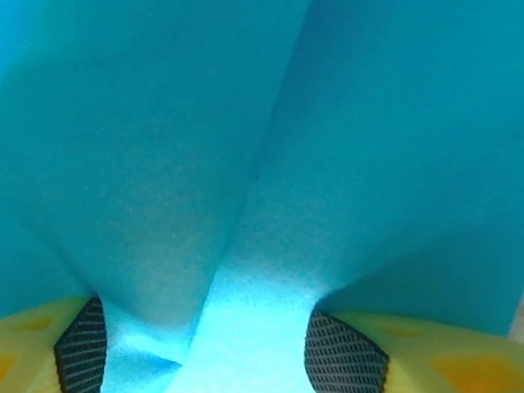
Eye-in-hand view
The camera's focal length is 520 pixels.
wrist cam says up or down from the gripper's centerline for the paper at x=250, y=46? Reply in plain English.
Direction: up.
